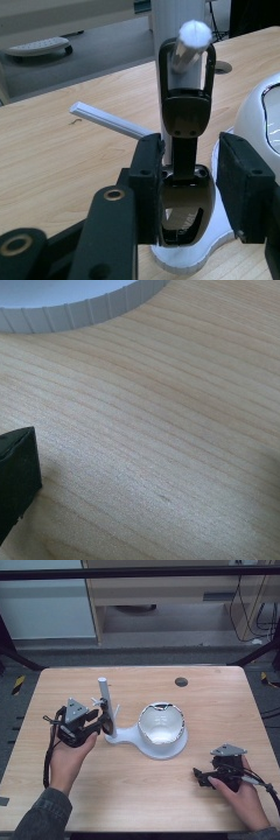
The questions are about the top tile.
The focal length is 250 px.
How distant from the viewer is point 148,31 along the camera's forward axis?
79.34 inches

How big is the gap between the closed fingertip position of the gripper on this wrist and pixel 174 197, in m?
0.022

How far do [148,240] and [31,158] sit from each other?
0.294m

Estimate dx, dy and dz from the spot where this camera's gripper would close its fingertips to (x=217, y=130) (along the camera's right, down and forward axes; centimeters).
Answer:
(8.7, -2.1, 22.9)

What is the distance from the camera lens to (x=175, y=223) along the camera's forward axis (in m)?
0.156

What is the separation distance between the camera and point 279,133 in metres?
0.271

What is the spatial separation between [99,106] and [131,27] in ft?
6.231

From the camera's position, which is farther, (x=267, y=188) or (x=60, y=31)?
(x=60, y=31)

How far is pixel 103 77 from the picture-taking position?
46.3 centimetres

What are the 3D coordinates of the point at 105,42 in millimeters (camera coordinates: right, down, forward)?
(-253, -729, 1923)

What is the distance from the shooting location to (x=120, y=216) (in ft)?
0.207

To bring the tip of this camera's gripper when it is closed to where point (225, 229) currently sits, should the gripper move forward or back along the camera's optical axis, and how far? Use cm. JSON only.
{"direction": "forward", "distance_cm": 11.7}

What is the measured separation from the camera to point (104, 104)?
0.406 metres

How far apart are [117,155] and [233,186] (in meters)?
0.249

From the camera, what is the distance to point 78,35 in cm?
205.2

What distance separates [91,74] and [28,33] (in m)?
0.426

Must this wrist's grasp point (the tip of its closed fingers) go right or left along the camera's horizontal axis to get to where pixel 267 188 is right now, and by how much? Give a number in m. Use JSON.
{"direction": "right", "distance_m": 0.018}

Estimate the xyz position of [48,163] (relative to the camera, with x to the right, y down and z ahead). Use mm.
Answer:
(-113, 30, 328)

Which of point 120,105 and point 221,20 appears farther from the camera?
point 221,20

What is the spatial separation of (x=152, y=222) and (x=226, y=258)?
184 millimetres

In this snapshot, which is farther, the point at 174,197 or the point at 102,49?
the point at 102,49

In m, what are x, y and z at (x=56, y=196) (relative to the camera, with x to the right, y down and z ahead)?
(-0.092, 0.063, 0.292)

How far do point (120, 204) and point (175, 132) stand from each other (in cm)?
3.7

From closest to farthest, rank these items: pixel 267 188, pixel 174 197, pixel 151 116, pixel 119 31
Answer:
1. pixel 267 188
2. pixel 174 197
3. pixel 151 116
4. pixel 119 31

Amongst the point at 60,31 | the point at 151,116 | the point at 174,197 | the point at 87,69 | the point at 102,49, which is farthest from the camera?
the point at 102,49

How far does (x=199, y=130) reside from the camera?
0.089m

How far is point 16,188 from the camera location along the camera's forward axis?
305 millimetres
